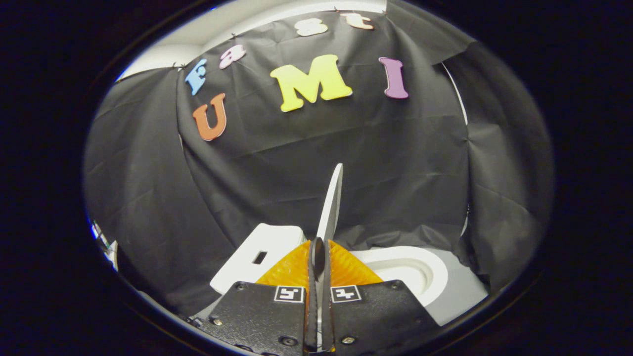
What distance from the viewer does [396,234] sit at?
3.446 ft

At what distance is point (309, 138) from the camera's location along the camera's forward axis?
864mm

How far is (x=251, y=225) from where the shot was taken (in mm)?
1192

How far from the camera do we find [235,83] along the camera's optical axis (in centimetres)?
73.4

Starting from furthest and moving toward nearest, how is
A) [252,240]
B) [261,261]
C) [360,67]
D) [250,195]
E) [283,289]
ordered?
[250,195]
[360,67]
[252,240]
[261,261]
[283,289]

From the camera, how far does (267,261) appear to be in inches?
14.79

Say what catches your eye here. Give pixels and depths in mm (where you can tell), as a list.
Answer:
- thin white upright toilet lid (333, 202)
- draped black cloth wall (306, 163): 931 mm

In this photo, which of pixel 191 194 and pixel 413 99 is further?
pixel 191 194

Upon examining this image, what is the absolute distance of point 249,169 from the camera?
996 mm

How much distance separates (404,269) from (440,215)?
665mm

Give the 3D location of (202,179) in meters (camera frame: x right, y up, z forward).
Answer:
(-0.934, 0.008, 0.999)

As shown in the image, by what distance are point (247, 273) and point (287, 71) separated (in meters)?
1.055

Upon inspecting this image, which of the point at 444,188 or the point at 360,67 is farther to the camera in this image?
the point at 444,188

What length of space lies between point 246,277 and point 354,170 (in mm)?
815

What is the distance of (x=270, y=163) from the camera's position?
958 mm

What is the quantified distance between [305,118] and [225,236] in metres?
1.191

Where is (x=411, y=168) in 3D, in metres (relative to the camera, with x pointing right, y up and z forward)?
(0.557, 0.084, 0.871)

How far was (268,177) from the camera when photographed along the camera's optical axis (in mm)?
1002
